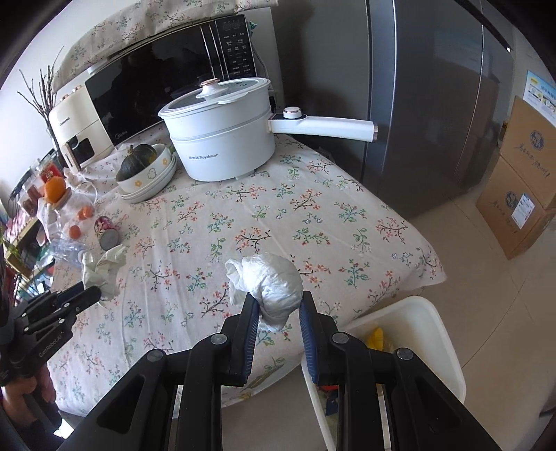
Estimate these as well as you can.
Q: closer one? point (259, 406) / point (158, 237)
A: point (158, 237)
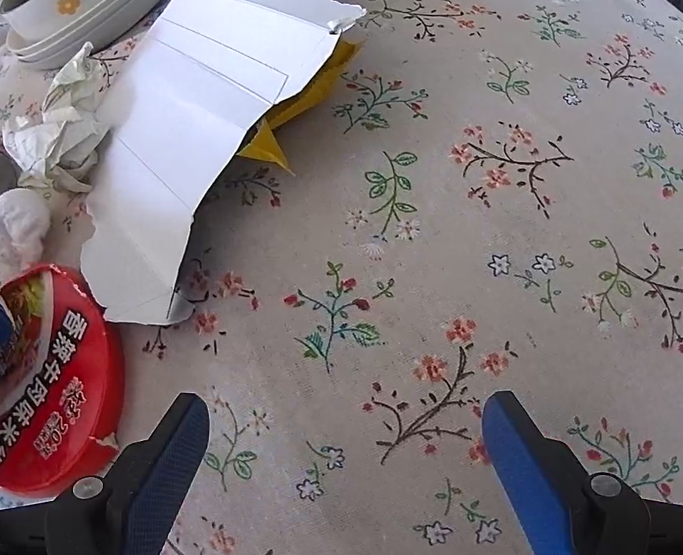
Q: closer one? point (585, 225) / point (466, 468)
A: point (466, 468)
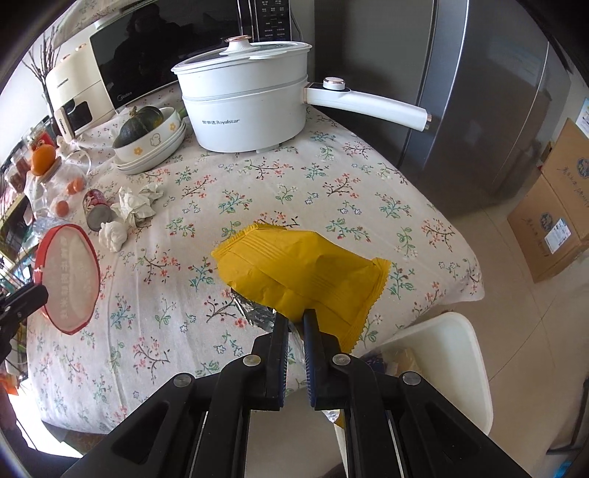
Q: closer one? point (157, 370) / point (471, 225)
A: point (157, 370)
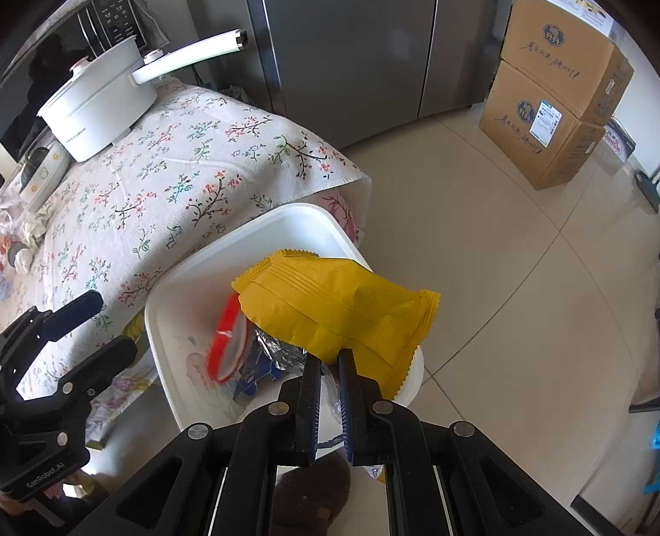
Q: closer one? point (382, 338) / point (238, 128)
A: point (382, 338)
